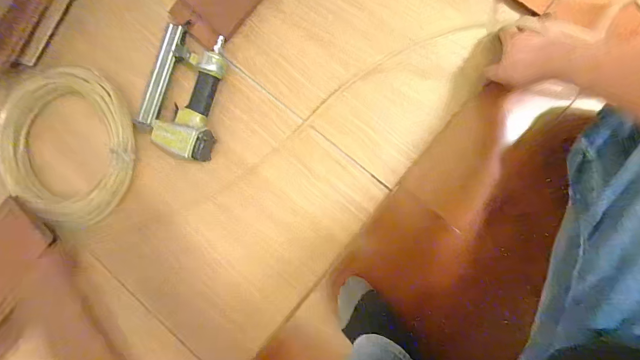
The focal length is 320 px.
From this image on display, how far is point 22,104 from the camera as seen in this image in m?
0.76

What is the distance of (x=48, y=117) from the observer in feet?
2.61

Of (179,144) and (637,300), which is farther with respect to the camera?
(179,144)

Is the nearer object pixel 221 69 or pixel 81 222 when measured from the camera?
pixel 221 69

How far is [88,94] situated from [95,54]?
90 mm

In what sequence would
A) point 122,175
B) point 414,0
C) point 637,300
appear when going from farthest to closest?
point 122,175 > point 414,0 > point 637,300

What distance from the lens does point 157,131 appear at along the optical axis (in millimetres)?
585

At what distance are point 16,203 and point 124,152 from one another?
0.28 m

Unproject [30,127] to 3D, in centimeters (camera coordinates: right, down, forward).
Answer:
(-68.8, -12.4, 74.8)

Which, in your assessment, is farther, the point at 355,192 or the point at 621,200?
the point at 355,192

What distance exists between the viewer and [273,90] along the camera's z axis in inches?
23.83

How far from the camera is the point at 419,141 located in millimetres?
578

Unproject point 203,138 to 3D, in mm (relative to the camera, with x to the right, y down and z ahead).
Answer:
(-215, -75, 580)

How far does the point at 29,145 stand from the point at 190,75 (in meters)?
0.45

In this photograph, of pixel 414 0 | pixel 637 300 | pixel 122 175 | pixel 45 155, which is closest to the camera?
pixel 637 300

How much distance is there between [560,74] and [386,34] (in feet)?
0.94

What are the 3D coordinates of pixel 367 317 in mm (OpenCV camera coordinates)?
(80, 229, 529)

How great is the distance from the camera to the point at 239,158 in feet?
2.02

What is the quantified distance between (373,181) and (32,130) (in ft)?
2.68

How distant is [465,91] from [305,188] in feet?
1.10

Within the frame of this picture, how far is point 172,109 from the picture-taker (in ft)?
2.01

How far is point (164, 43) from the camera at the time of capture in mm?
609

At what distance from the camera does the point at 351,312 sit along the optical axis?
0.54 m
